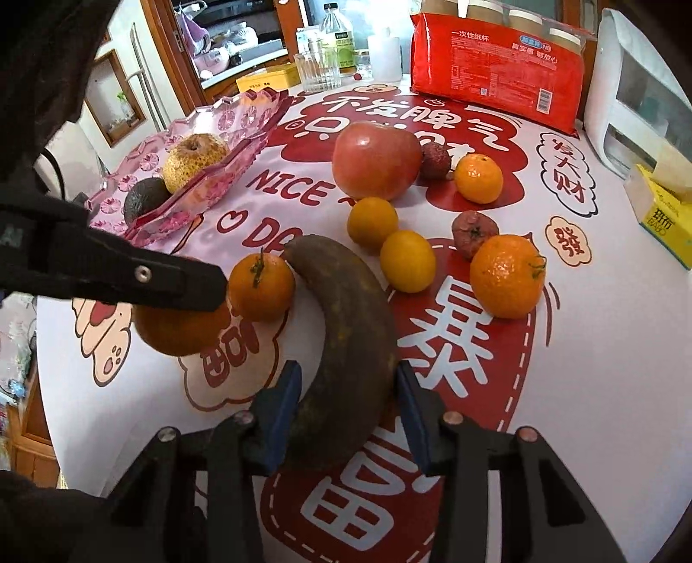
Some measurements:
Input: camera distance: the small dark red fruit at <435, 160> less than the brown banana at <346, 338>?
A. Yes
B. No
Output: B.
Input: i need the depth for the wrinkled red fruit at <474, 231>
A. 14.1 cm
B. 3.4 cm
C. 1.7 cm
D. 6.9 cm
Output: A.
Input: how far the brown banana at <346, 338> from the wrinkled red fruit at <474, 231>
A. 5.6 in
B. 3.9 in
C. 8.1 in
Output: B.
